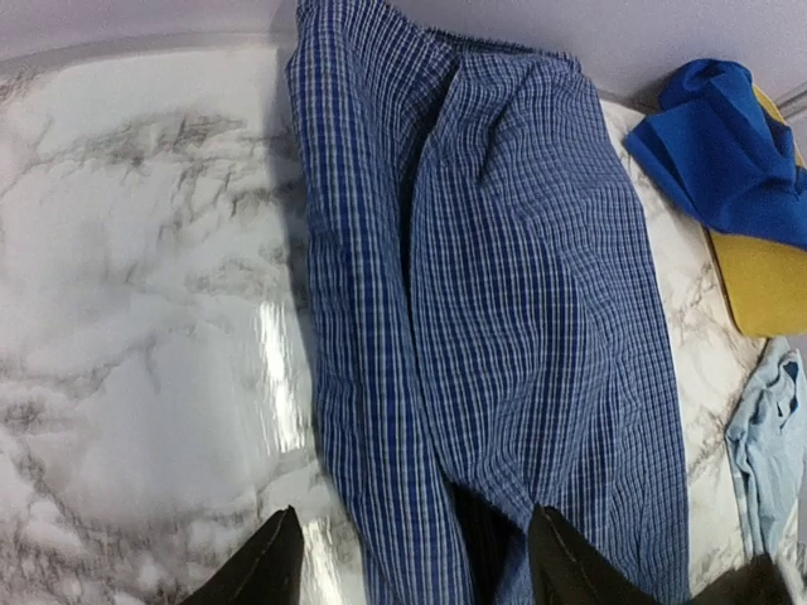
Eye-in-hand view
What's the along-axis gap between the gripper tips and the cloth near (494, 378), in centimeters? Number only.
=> 11.7
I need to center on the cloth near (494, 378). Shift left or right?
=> right
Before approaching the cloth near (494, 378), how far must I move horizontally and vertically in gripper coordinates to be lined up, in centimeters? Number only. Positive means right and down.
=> [4.1, 3.3]
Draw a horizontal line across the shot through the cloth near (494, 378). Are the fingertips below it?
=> yes
